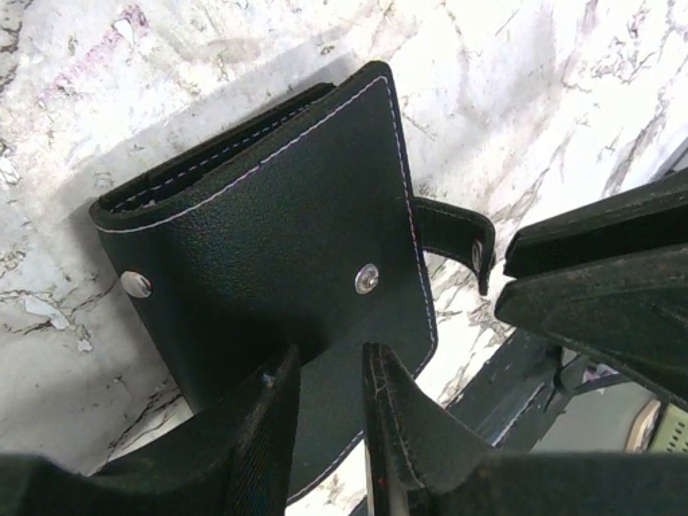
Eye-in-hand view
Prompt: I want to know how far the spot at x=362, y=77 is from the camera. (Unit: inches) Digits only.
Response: 5.4

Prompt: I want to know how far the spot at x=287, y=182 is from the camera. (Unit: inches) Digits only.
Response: 5.0

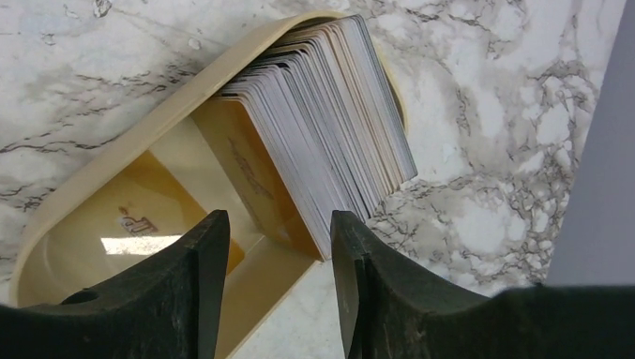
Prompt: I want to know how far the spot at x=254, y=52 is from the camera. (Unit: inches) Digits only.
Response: 6.0

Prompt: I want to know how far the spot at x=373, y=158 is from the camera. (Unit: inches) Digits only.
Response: 7.5

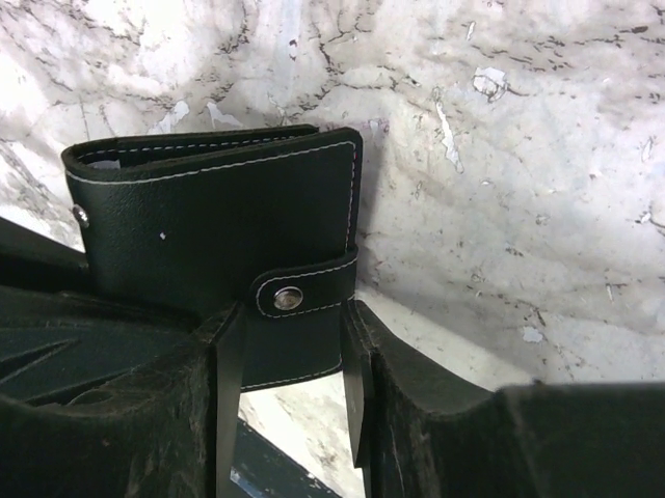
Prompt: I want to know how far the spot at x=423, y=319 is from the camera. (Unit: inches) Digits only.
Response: 6.1

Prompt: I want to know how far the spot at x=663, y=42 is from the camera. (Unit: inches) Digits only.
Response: 3.6

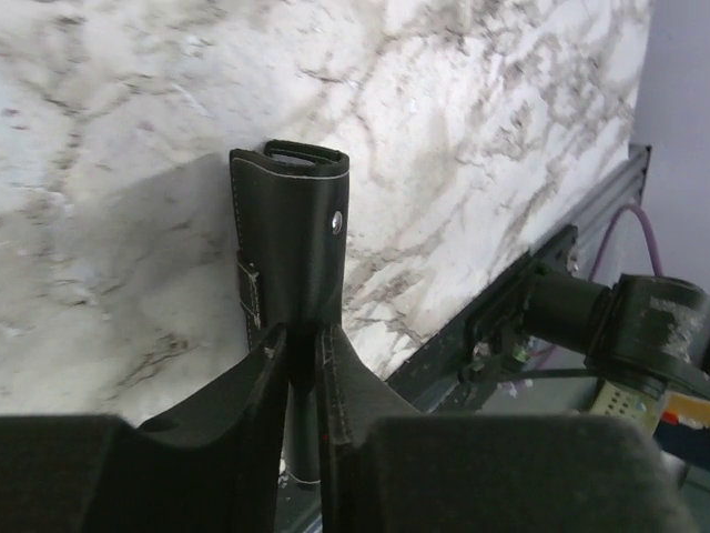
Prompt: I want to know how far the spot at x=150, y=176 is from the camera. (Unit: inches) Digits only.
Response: 6.3

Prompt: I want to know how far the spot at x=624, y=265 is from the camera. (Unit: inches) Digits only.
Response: 27.5

